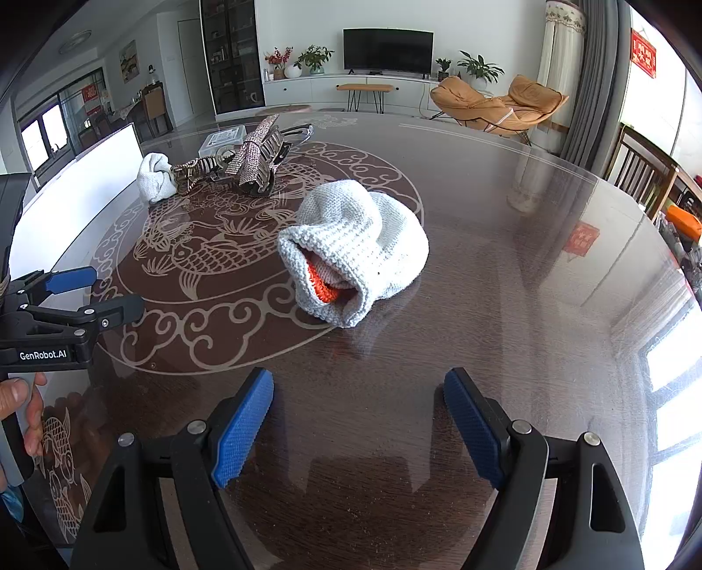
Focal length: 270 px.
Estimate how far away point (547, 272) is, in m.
0.167
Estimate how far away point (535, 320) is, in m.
0.142
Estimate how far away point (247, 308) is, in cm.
15.1
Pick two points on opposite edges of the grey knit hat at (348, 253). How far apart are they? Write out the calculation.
Real size ~ 6.8 cm
Opposite edges: (296, 216), (400, 291)
Apparent size = sqrt((400 - 296)**2 + (291 - 216)**2) = 128 px
